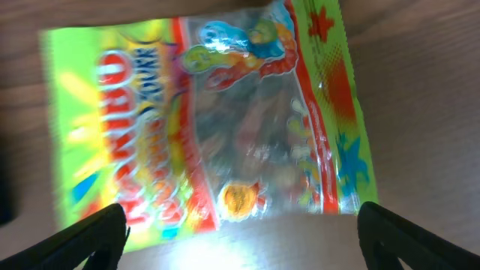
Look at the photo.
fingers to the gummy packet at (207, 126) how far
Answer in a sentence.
The distance separating the gummy packet at (207, 126) from the fingertips is 6.2 cm.
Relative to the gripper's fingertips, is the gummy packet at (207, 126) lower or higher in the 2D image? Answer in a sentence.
The gummy packet at (207, 126) is higher in the 2D image.
